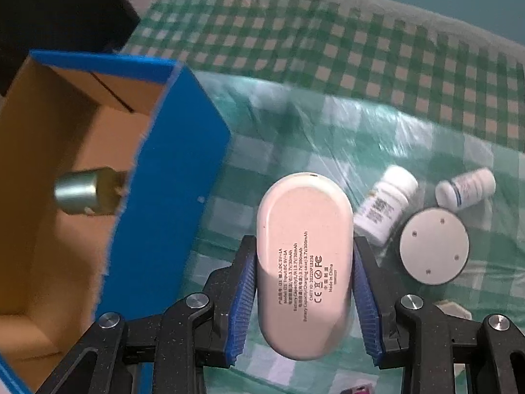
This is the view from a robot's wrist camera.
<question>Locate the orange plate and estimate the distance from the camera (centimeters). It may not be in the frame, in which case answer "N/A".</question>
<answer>N/A</answer>
<question>Point to a round white disc, then give the depth in centimeters. It may not be in the frame, in which case answer "N/A".</question>
<answer>column 435, row 247, 20 cm</answer>
<question>Point to the box, then give the depth in centimeters. It may not be in the frame, in which case answer "N/A".</question>
<answer>column 171, row 196, 19 cm</answer>
<question>Where in the image can you see the white oval charging case? It may not be in the frame, in which case answer "N/A".</question>
<answer>column 304, row 264</answer>
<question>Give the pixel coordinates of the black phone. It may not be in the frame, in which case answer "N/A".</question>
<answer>N/A</answer>
